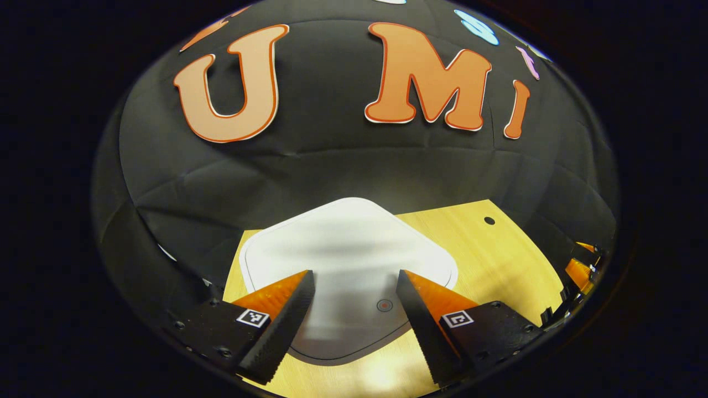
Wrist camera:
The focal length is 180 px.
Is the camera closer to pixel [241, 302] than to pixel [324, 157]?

Yep

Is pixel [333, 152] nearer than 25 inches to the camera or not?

Yep

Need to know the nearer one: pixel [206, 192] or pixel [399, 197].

Pixel [206, 192]

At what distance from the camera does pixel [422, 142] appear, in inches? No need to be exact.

16 inches

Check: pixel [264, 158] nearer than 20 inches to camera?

Yep

